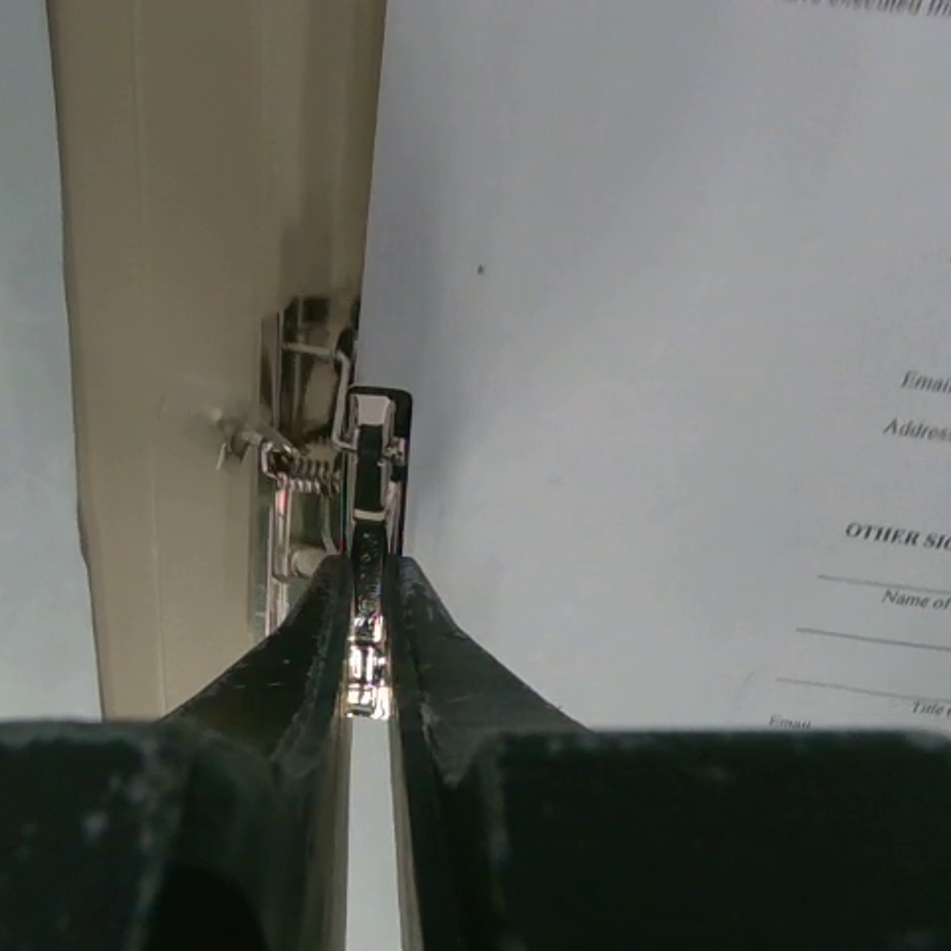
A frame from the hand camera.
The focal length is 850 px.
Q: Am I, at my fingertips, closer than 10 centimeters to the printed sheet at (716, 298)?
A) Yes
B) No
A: A
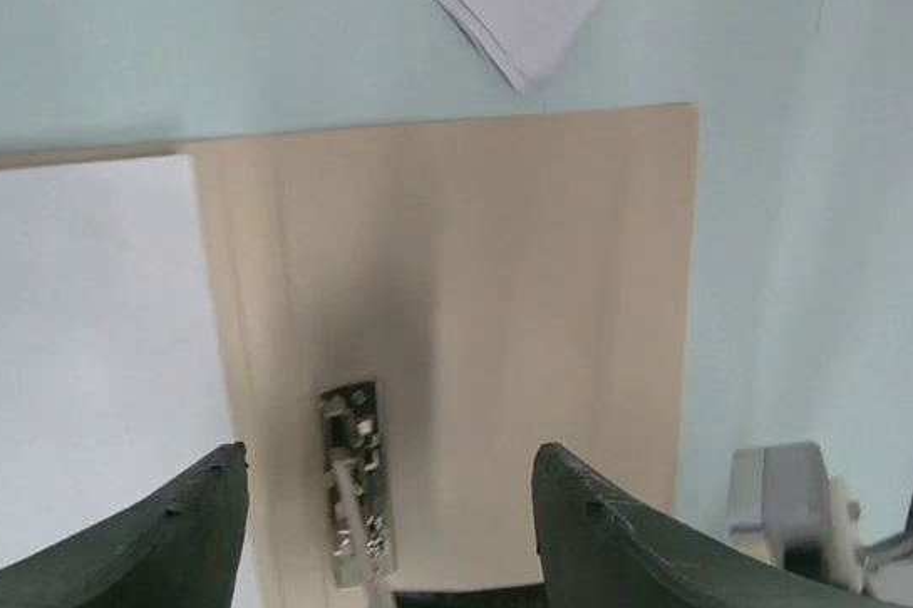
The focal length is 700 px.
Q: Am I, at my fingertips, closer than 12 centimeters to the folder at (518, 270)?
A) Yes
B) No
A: B
